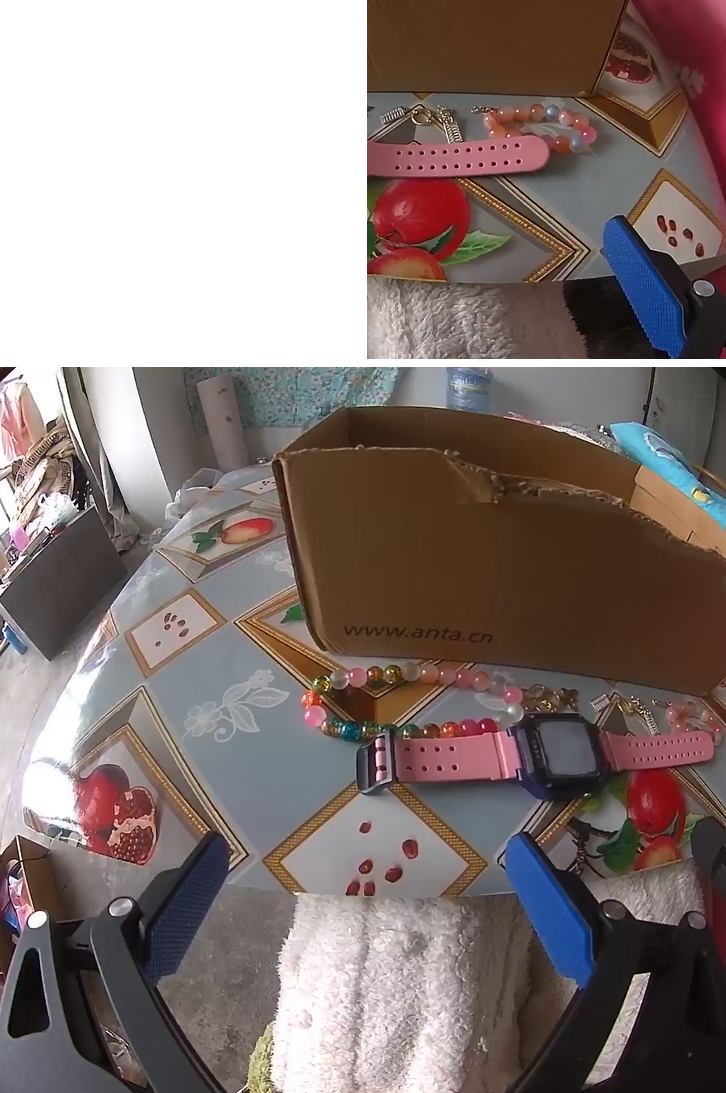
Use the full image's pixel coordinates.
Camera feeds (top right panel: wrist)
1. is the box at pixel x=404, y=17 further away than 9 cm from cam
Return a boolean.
true
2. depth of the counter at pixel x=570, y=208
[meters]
Somewhere near 0.169 m.
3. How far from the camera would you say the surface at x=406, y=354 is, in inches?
The surface at x=406, y=354 sits about 5.1 in away.
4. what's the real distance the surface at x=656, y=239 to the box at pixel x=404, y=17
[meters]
Roughly 0.183 m.
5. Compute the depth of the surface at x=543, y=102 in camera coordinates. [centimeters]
Somewhere near 19.9 cm.
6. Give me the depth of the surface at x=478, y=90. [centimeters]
Around 19.3 cm.
